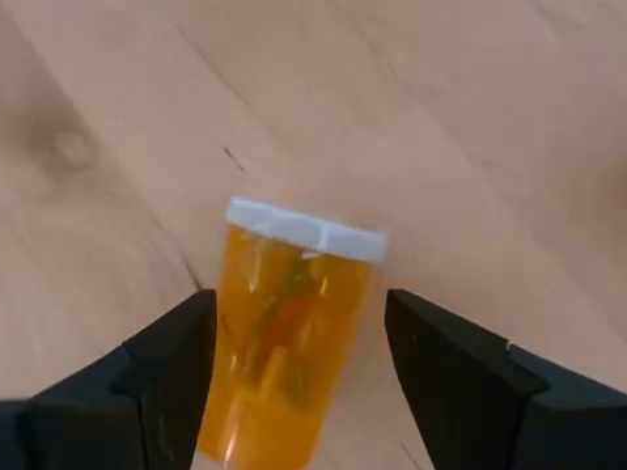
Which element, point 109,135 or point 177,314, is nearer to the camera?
point 177,314

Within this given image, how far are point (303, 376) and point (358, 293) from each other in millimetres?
30

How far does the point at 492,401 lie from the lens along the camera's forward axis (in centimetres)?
6.7

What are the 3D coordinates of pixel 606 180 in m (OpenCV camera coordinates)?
(0.090, -0.017, 0.139)

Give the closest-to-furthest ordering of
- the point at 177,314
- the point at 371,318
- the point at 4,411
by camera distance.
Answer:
the point at 4,411 → the point at 177,314 → the point at 371,318

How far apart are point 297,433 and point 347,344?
1.22 inches

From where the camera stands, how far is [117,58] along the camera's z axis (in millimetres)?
150

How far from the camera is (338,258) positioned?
0.123 meters

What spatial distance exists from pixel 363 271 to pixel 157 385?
0.260 feet

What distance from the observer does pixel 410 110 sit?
5.64 inches

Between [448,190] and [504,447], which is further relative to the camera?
[448,190]

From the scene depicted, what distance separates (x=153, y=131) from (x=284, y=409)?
0.104 metres

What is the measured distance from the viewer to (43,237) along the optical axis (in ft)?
0.488

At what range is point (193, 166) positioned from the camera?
14.7cm

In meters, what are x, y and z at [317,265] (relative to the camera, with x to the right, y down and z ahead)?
(0.001, 0.009, 0.121)

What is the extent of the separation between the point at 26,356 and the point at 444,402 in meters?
0.147

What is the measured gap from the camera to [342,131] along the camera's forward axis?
144 millimetres

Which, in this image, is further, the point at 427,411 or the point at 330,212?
the point at 330,212

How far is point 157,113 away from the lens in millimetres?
148

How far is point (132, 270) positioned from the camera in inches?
5.76

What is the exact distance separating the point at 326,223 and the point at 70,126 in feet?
0.346

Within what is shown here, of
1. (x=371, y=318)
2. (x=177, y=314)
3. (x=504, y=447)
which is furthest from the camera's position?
(x=371, y=318)

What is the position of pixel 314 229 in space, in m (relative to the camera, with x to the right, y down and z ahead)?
(0.000, -0.001, 0.122)
